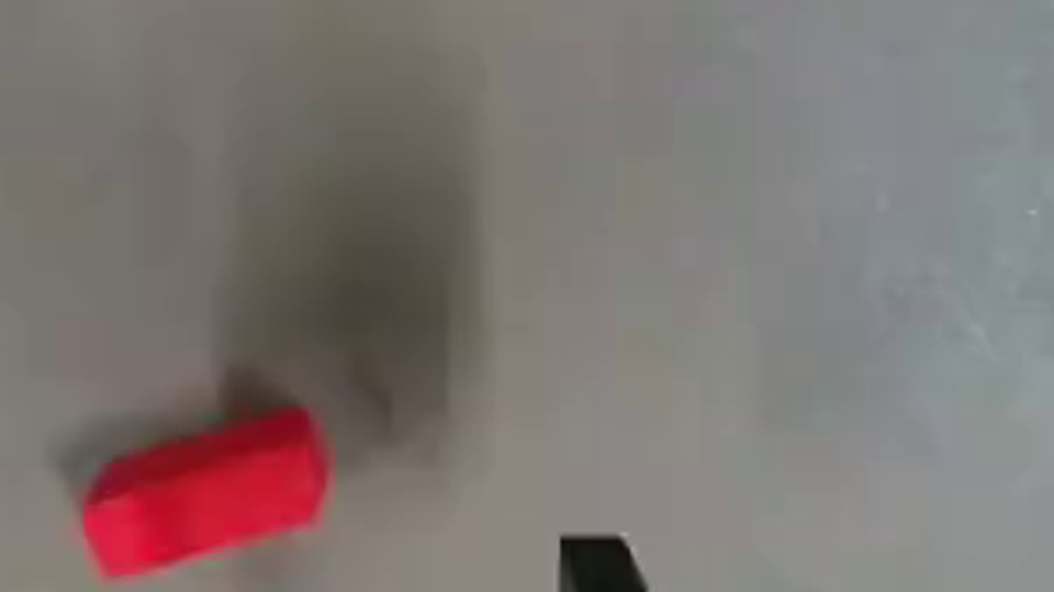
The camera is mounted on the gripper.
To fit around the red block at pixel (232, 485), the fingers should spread 0.6 inches.
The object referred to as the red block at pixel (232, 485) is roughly 1.3 inches long.
